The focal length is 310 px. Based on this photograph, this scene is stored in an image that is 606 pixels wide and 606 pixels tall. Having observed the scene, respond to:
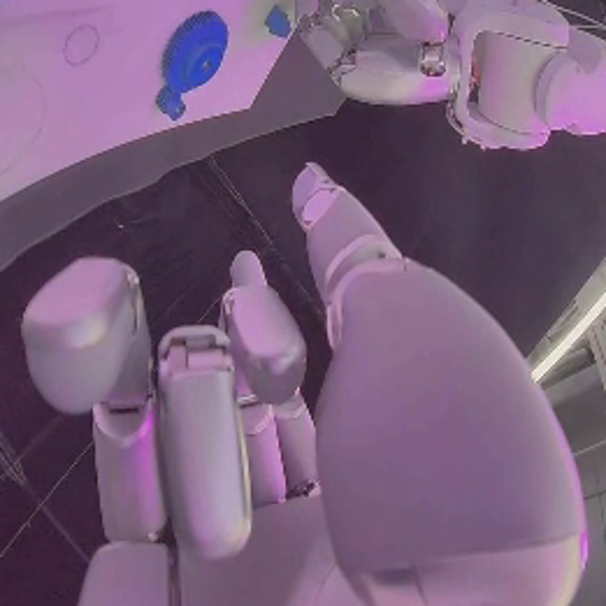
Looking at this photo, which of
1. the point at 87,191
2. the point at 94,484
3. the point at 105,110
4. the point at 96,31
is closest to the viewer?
the point at 96,31

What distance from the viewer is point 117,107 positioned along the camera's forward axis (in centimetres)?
21.2

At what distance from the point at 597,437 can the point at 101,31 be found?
3.317 meters

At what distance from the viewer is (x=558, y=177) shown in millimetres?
863

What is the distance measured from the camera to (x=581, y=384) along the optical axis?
219.3 cm

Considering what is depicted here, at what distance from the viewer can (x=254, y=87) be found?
0.367 metres

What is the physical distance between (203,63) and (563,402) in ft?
11.195

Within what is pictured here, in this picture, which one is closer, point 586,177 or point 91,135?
point 91,135

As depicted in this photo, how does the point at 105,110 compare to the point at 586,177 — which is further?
the point at 586,177

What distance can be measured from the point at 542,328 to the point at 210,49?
139.3 centimetres

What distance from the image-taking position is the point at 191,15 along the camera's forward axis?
19.9 centimetres

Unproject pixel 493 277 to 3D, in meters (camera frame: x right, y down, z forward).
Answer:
(0.705, -0.079, 1.025)

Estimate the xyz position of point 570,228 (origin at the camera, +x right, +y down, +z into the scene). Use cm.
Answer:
(102.8, -24.1, 92.1)

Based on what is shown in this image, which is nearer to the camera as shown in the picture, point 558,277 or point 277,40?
point 277,40

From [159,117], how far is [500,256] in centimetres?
112.7

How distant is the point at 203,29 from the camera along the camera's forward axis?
0.679ft

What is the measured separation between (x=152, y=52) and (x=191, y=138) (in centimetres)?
15.0

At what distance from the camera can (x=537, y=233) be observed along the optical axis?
94.8 centimetres

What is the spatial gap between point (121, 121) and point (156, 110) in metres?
0.039

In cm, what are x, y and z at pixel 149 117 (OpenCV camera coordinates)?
(-14.4, -13.6, 25.5)

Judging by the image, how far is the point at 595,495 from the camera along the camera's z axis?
175.1 centimetres

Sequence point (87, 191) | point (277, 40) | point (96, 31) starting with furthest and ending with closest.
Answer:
point (277, 40) → point (87, 191) → point (96, 31)

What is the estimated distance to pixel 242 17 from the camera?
0.244 metres
